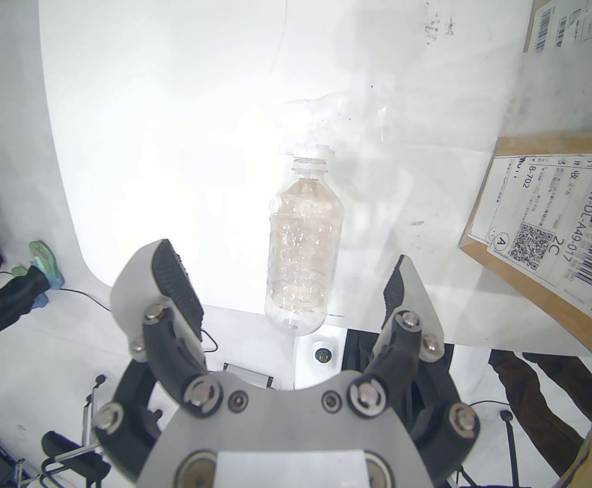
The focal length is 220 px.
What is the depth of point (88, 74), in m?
0.216
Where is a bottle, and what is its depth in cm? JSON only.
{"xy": [307, 212], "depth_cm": 18.1}
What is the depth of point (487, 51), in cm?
16.2
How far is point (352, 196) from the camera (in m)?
0.225
